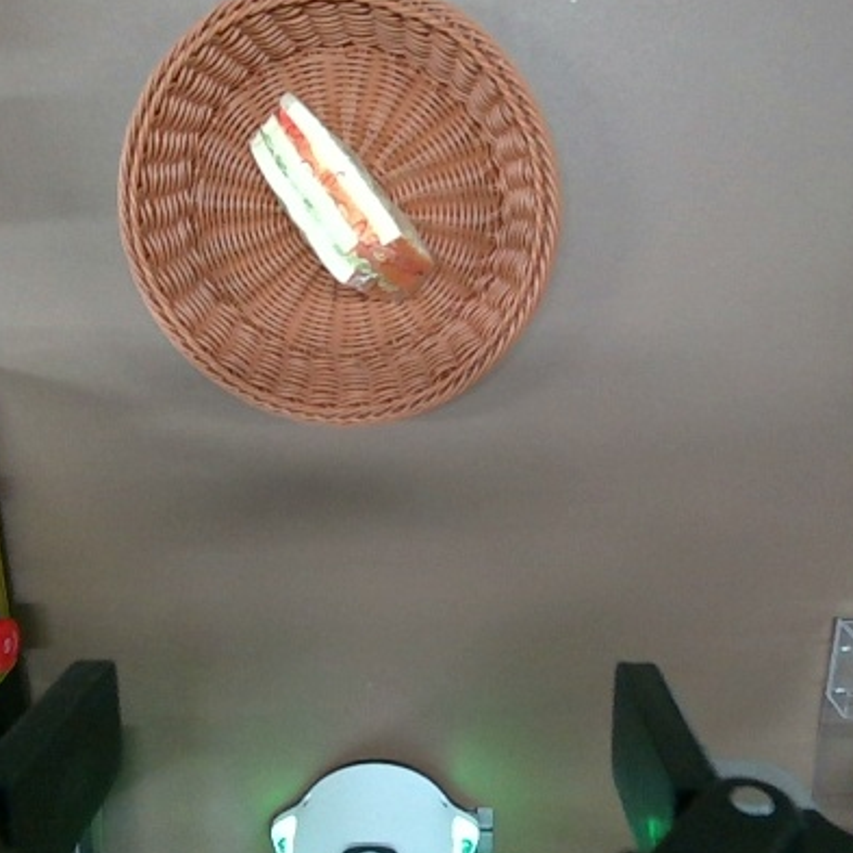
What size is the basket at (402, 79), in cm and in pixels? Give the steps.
Real span ≈ 28.9 cm
Opposite edges: (181, 40), (498, 357)
Apparent span = √((498 − 181)² + (357 − 40)²) = 448 px
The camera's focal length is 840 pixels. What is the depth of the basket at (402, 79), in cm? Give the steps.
Distance = focal length × real span / apparent span = 840 × 28.9 / 448 = 54.2 cm
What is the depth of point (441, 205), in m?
0.596
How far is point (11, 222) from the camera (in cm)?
61.0
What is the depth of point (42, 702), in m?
0.131
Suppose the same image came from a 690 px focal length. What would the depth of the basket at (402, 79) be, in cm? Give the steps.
Distance = focal length × real span / apparent span = 690 × 28.9 / 448 = 44.5 cm
